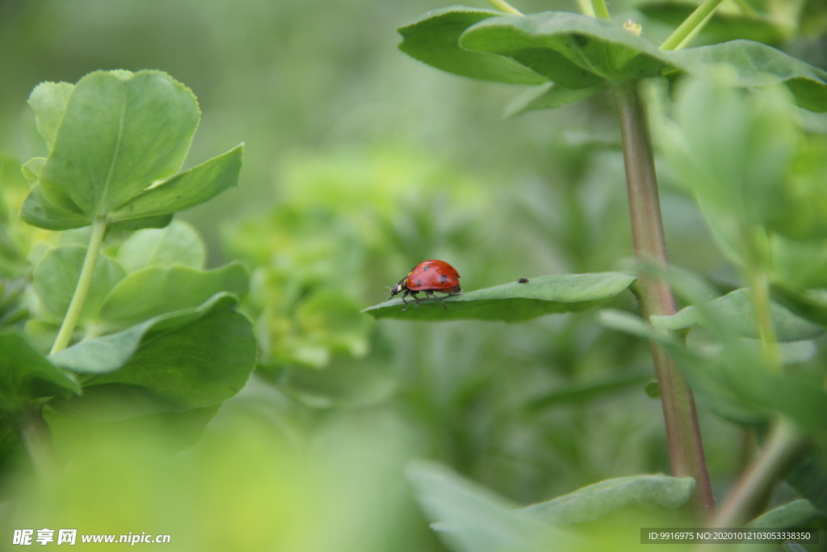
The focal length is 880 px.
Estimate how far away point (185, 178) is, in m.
0.077
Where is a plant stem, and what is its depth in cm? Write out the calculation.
Location: (657, 294)
Endpoints: (624, 85), (703, 512)
Size in pixels = sqrt((703 - 624)^2 + (512 - 85)^2) = 434 px
Actual size ≈ 3.9 cm
Depth = focal length * actual size / size in pixels = 880 * 3.9 / 434 = 7.9 cm
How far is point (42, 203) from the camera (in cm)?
7.6
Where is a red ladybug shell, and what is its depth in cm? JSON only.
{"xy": [434, 277], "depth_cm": 10.9}
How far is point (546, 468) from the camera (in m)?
0.131
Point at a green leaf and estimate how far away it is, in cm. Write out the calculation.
Location: (514, 300)
Endpoints: (365, 312), (632, 280)
Size in pixels = sqrt((632 - 365)^2 + (312 - 280)^2) = 269 px
Actual size ≈ 2.5 cm
Depth = focal length * actual size / size in pixels = 880 * 2.5 / 269 = 8.2 cm
